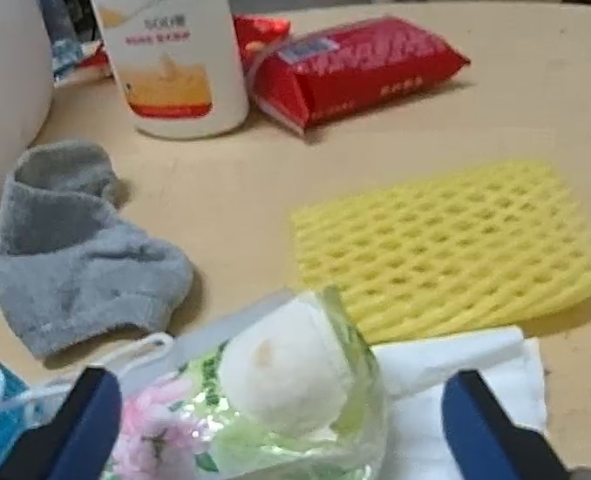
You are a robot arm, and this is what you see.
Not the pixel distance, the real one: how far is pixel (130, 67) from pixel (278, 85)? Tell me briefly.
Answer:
The 3D distance between pixel (130, 67) and pixel (278, 85) comes to 8.2 centimeters.
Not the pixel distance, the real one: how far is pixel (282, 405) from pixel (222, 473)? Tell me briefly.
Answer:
The 3D distance between pixel (282, 405) and pixel (222, 473) comes to 2.3 centimeters.
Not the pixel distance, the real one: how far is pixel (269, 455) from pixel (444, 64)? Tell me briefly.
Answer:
The 3D distance between pixel (269, 455) and pixel (444, 64) comes to 24.8 centimeters.
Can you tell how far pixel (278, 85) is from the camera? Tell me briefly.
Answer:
The estimated depth of pixel (278, 85) from the camera is 27.7 centimeters.
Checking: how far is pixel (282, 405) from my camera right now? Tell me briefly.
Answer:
Pixel (282, 405) appears at a camera distance of 12.7 centimeters.
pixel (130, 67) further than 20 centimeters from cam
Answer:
yep
